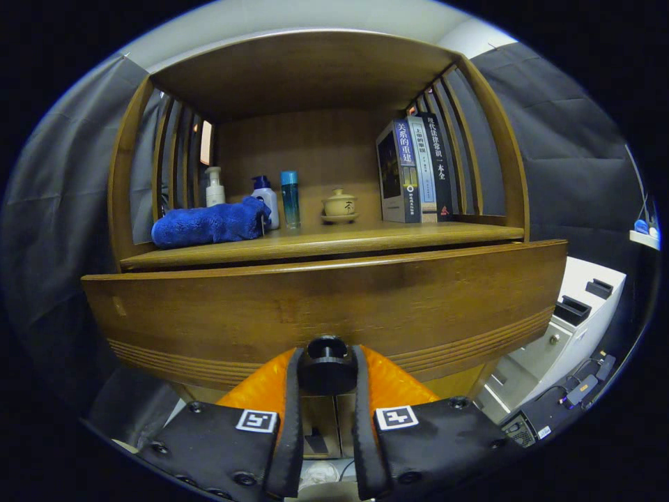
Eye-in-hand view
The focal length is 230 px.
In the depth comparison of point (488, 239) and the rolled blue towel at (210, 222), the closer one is point (488, 239).
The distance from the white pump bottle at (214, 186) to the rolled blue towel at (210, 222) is 25.3 centimeters.
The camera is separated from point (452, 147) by 36.6 centimeters.
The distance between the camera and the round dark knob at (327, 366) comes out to 11.8 centimeters.
